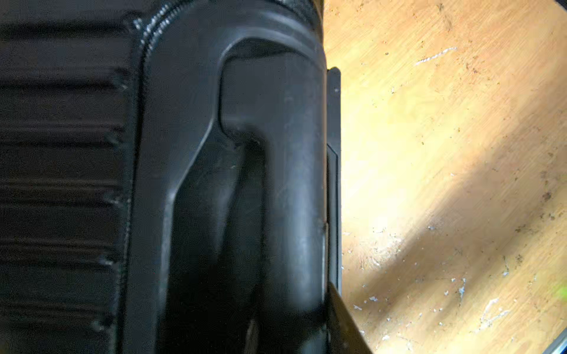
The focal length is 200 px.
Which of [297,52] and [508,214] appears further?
[508,214]

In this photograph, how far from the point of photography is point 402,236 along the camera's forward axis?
0.880ft

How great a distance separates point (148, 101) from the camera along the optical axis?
66 millimetres

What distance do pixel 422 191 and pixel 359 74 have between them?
177 millimetres

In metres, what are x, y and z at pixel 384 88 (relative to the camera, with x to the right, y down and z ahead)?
(0.140, -0.118, 0.281)

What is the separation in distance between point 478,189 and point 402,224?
0.114 m

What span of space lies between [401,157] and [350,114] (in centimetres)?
8.9

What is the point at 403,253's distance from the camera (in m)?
0.267

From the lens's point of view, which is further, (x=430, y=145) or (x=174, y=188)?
(x=430, y=145)

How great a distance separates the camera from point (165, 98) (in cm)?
6.6

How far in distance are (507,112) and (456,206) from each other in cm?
14.4

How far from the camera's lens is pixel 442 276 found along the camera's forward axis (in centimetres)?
26.4

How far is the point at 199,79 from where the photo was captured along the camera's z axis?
0.066m

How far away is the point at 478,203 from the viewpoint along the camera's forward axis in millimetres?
269

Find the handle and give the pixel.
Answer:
(285, 183)

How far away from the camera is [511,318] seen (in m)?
0.261

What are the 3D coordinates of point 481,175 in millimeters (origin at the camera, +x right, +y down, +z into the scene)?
(269, -1, 270)
